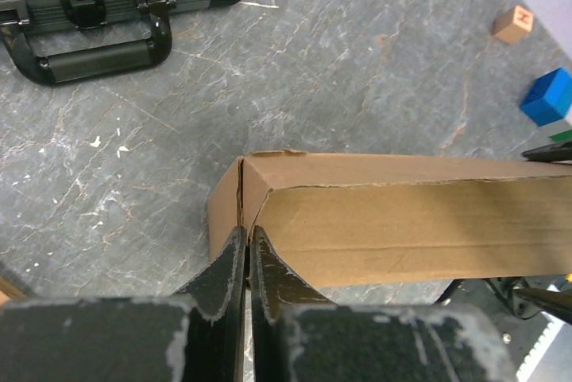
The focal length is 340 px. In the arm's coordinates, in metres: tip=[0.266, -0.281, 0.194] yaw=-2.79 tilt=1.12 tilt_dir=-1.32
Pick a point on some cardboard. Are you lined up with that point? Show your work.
Cardboard: pixel (372, 219)
Where the gripper would land if it went straight down: (208, 255)
Error right in the image ≈ 0.081 m
Error up in the image ≈ 0.015 m
Image right, in the arm's axes = (cos(yaw), sin(yaw)) = (cos(-2.79), sin(-2.79)) = (-0.939, -0.344)
Image up, in the arm's axes = (-sin(yaw), cos(yaw)) = (0.344, -0.939)
Move = error right × image right + error up × image up = 0.081 × (-0.939, -0.344) + 0.015 × (0.344, -0.939) = (-0.071, -0.042) m
Goal = tip + move = (0.266, -0.281) + (-0.071, -0.042) = (0.195, -0.323) m
Distance to move = √((-0.071)² + (-0.042)²) = 0.082 m
Lined up (within 0.02 m)? 0.082 ≥ 0.02, so no
